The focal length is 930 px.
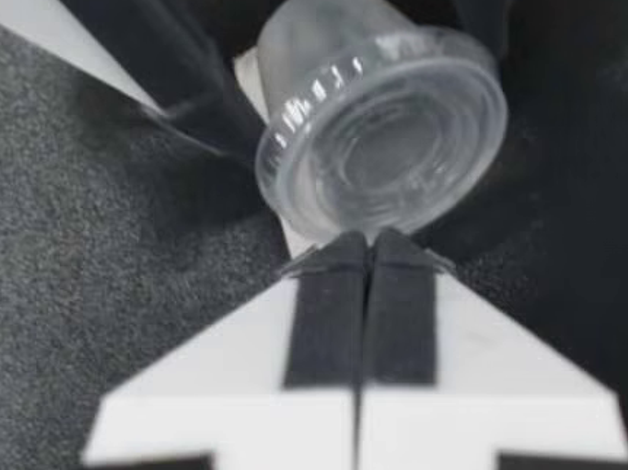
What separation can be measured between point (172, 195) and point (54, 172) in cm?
2.8

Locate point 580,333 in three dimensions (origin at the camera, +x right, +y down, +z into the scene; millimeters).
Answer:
(49, 18, 167)

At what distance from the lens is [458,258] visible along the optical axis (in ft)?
0.577

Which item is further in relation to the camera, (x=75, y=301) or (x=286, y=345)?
(x=75, y=301)

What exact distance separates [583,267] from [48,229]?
0.366ft

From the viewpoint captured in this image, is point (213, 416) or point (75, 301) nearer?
point (213, 416)

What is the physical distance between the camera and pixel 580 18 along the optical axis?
0.177m

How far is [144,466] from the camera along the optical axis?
0.066 metres

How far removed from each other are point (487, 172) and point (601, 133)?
0.022 metres

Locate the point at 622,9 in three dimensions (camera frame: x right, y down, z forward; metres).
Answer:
(0.058, -0.043, 0.175)

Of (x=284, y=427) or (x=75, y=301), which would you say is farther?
(x=75, y=301)

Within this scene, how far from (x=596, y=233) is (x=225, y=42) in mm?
86

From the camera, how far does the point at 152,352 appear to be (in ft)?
0.626

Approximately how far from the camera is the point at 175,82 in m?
0.139

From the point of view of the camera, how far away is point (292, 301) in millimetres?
91

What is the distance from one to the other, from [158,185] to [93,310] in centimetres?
2.9

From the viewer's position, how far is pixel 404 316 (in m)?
0.086

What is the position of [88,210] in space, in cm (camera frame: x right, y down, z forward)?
(-4.8, -0.5, 20.0)

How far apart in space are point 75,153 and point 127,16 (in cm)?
8.1

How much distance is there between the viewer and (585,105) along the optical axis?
0.174 metres

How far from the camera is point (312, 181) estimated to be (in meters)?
0.140
